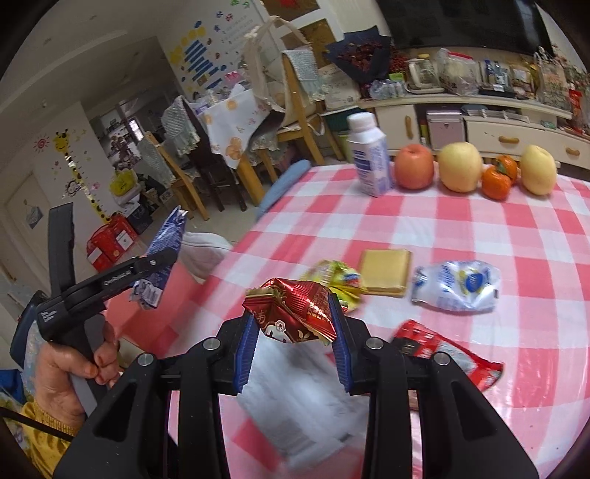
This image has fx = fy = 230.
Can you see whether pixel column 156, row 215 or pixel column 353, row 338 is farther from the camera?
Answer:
Pixel column 156, row 215 is further.
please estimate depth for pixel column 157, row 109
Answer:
It's about 136.5 inches away.
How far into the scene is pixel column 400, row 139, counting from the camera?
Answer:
I'd say 46.3 inches.
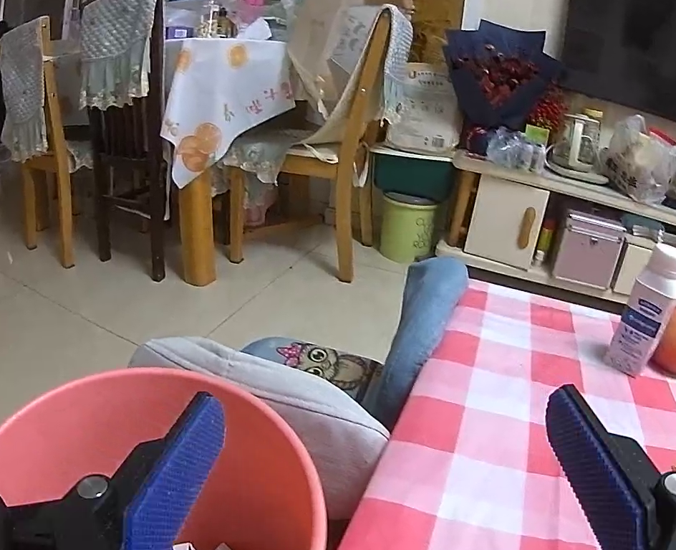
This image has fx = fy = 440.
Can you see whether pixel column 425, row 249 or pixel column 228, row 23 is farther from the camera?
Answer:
Pixel column 425, row 249 is further.
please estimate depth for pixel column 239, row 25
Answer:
It's about 48.7 inches away.
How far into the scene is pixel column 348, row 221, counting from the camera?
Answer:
I'd say 55.4 inches.
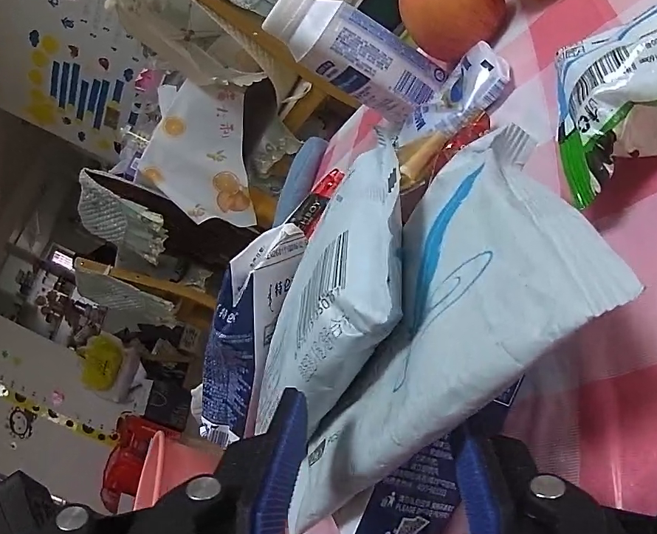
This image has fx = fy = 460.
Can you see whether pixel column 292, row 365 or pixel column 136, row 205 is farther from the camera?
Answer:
Pixel column 136, row 205 is further.
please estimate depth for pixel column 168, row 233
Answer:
It's about 59.3 inches away.
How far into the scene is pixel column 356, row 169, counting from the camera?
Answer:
I'd say 6.4 inches.
